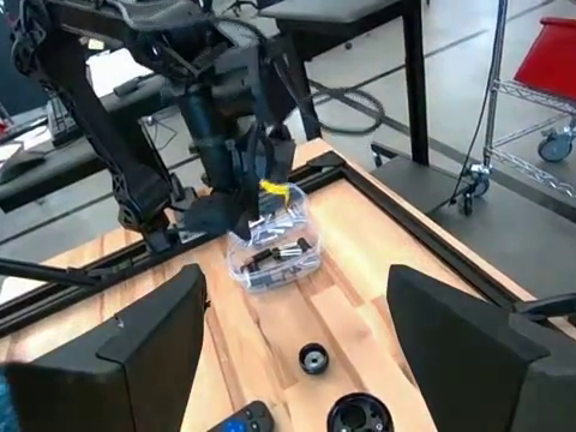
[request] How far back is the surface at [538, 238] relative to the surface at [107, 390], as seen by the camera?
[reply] approx. 1.456 meters
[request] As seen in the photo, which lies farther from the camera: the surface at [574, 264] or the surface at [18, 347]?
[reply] the surface at [574, 264]
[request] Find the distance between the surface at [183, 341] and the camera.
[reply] approx. 0.079 meters
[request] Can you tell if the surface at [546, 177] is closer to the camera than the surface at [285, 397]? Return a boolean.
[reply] false
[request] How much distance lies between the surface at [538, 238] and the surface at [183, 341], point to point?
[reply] approx. 1.718 meters
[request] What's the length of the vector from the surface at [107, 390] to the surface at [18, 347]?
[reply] approx. 0.742 meters
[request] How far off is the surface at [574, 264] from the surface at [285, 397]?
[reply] approx. 1.353 meters
